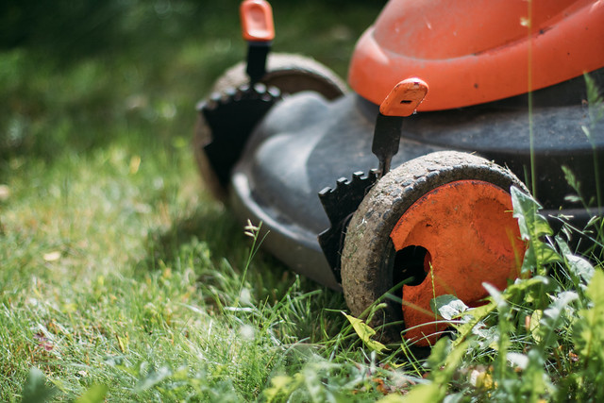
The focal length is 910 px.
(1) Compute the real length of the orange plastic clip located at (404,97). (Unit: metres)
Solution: 0.046 m
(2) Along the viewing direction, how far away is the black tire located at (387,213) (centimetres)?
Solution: 77.5 cm
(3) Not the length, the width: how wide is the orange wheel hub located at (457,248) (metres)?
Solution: 0.154 m
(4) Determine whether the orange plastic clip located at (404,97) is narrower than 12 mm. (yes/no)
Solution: No
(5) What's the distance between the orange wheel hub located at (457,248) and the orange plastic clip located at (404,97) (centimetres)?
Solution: 14.1 cm
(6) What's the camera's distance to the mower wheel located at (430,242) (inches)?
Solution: 31.5 in
